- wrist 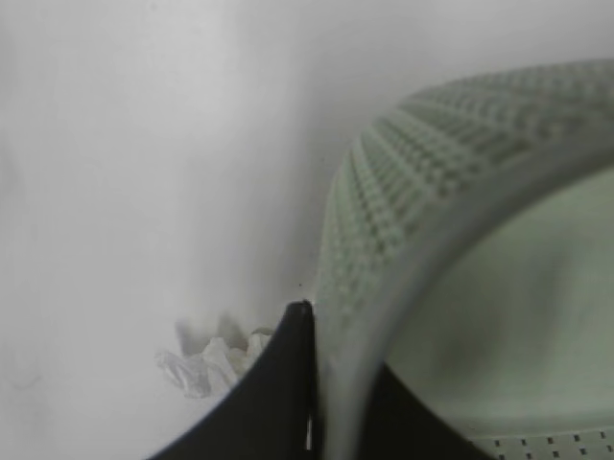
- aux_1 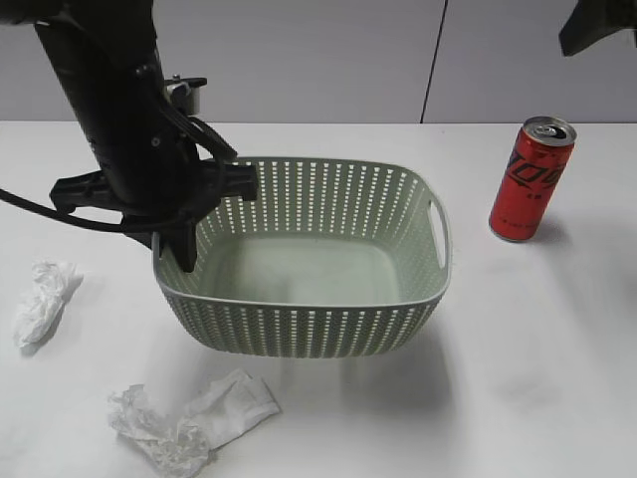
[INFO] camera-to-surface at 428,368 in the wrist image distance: 0.18 m
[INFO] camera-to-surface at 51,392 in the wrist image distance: 0.26 m
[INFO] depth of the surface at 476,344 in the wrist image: 0.18 m
